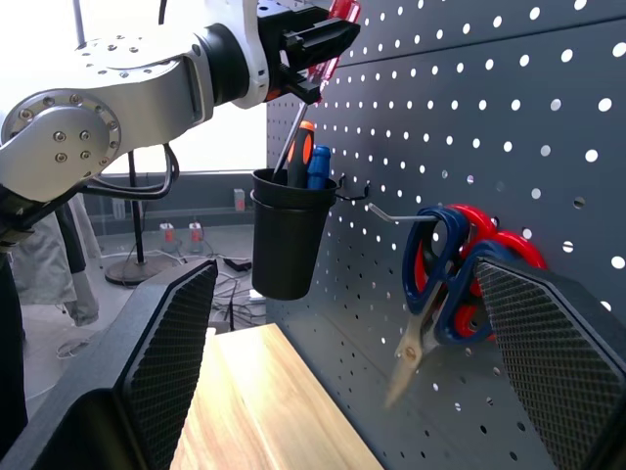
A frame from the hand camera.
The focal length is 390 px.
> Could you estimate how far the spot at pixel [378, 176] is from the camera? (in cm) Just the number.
34.3
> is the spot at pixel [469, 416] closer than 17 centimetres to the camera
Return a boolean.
False
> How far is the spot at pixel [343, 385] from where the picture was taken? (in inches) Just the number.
18.0
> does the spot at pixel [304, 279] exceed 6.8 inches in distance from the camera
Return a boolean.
True
